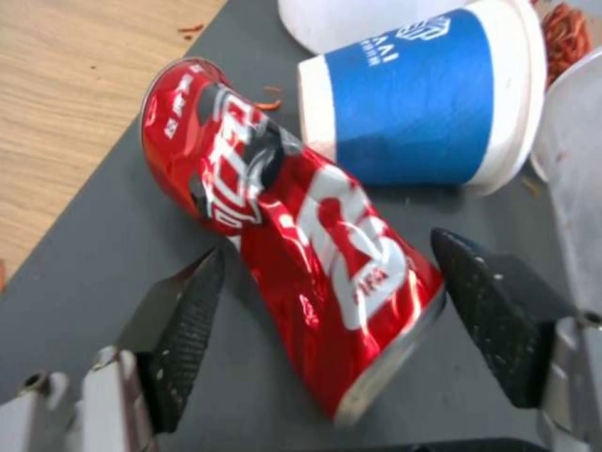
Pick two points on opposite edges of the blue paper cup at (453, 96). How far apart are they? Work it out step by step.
Actual span ≈ 12.1 cm
Edge pixels: (299, 96), (543, 96)
Apparent span = 543 - 299 = 244 px
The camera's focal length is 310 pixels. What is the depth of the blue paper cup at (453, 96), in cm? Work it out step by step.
Depth = focal length × actual span / apparent span = 310 × 12.1 / 244 = 15.4 cm
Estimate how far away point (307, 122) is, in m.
0.162
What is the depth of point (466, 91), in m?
0.152
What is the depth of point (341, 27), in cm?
24.9
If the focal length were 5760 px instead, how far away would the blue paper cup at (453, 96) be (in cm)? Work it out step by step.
Depth = focal length × actual span / apparent span = 5760 × 12.1 / 244 = 285.6 cm
